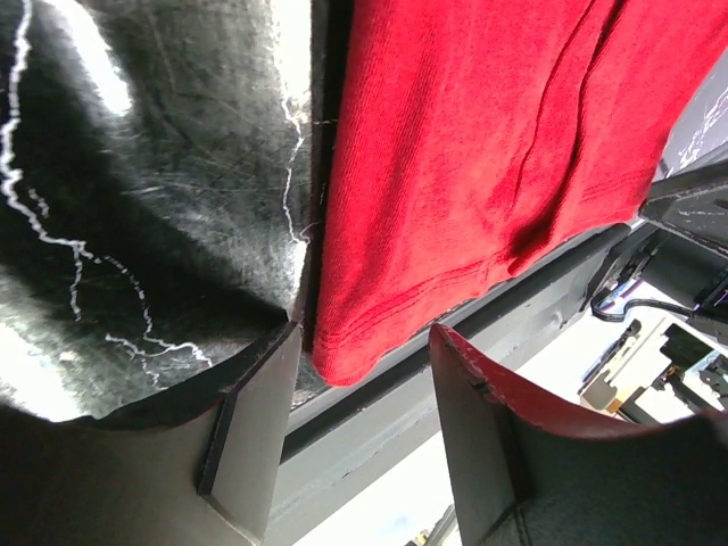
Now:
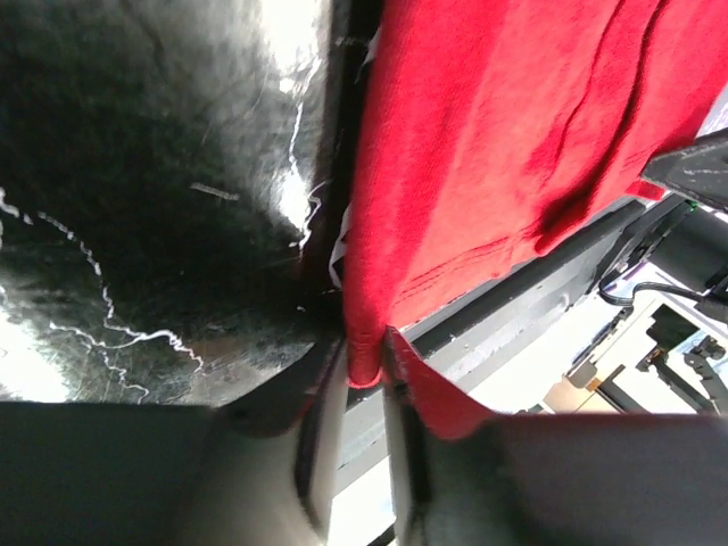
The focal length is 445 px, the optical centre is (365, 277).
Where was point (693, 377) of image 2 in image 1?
[710, 394]
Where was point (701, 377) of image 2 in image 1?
[718, 394]
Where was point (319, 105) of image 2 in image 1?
[305, 168]
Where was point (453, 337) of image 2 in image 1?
hidden
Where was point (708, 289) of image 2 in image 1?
[697, 304]
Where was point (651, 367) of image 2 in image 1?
[667, 386]
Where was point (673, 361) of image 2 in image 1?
[689, 379]
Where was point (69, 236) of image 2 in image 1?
[123, 271]
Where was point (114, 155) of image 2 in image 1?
[156, 213]
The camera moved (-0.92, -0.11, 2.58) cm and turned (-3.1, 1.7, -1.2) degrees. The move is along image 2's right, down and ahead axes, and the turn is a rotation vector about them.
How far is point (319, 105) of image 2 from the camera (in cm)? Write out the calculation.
Same point in image 1: (305, 168)
Lens distortion: small
Without the rotation = (305, 168) rotated by (3.1, -1.7, 1.2) degrees = (293, 140)
Parallax in y = 140 - 105 = 35 px
Pixels from centre = 140 - 277 = -137 px
Depth = (focal length * move down - pixels from centre * move ahead) / parallax = (445 * (-0.11) - (-137) * 2.58) / 35 = (-48.95 - (-353.46)) / 35 = 304.51 / 35 = 8.7 cm
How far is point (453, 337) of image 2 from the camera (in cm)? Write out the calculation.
Same point in image 1: hidden, so can't triangulate
Depth ~ 24.1 cm
